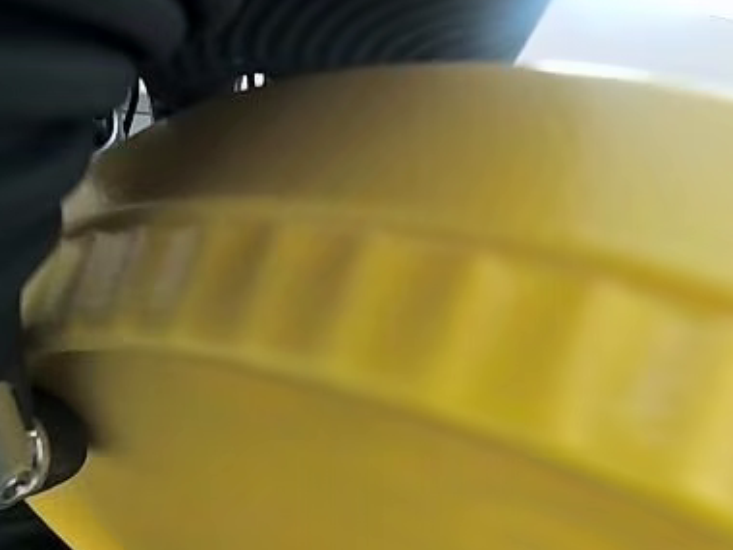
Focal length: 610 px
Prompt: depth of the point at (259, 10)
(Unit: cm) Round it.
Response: 8 cm

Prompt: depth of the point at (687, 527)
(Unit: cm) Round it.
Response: 5 cm

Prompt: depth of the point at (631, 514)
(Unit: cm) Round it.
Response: 9 cm

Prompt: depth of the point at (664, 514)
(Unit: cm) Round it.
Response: 5 cm

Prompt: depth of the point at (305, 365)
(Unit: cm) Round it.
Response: 6 cm

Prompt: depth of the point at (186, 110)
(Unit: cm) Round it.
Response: 8 cm

